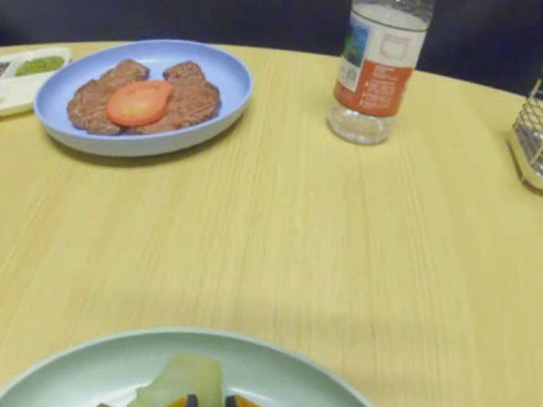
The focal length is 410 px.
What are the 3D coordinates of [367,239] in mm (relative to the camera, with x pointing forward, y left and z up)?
(289, -69, -29)

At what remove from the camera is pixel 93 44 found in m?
0.505

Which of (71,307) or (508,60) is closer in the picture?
(71,307)

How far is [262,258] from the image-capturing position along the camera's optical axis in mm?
264

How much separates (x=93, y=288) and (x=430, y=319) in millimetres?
212

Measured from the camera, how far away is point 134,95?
35.9 cm

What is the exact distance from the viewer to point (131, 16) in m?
0.581

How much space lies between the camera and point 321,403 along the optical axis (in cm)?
17.7

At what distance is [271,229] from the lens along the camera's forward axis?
28.6 cm

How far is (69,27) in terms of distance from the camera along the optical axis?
57.9cm

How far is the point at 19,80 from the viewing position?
0.387 m

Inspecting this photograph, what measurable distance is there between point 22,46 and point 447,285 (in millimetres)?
650

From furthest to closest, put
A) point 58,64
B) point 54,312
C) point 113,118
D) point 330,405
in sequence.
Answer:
point 58,64 → point 113,118 → point 54,312 → point 330,405

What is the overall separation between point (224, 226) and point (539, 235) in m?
0.280

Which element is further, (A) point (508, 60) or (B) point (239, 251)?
(A) point (508, 60)

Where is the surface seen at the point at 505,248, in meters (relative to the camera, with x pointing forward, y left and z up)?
(0.299, -0.194, -0.039)

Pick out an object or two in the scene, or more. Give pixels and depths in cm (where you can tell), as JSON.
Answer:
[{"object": "leafy greens", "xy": [185, 380]}, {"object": "blue plate", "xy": [230, 90], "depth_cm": 40.0}, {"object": "water bottle", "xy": [384, 36]}]

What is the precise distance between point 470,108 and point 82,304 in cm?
49.8
